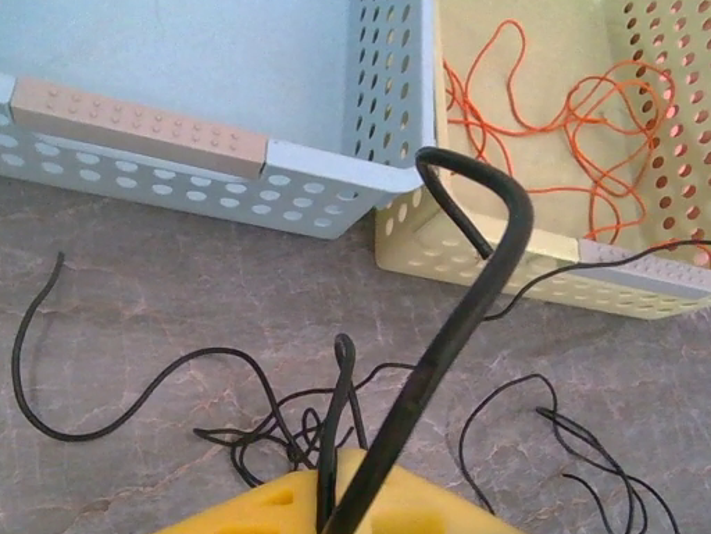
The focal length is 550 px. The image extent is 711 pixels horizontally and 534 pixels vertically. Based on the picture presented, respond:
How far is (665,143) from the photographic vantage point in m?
0.37

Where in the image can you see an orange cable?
(575, 128)

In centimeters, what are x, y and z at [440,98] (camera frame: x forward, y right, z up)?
(22.9, 3.5, 6.9)

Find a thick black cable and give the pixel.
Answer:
(470, 299)

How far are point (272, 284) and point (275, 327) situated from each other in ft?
0.07

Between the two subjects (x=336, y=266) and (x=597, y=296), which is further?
(x=597, y=296)

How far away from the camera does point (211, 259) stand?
253 millimetres

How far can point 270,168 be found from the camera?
0.19 meters

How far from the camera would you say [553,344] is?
0.32m

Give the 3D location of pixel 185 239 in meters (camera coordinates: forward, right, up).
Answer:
(0.251, -0.080, 0.013)

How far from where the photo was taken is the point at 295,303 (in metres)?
0.26

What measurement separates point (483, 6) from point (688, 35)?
0.13m

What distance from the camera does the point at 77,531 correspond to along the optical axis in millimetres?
195

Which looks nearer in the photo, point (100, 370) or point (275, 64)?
point (100, 370)

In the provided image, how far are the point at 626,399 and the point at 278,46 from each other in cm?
28.4

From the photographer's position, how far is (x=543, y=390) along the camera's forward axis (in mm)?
302

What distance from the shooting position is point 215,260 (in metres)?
0.25

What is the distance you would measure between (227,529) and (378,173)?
0.15 meters

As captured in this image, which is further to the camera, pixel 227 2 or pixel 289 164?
pixel 227 2
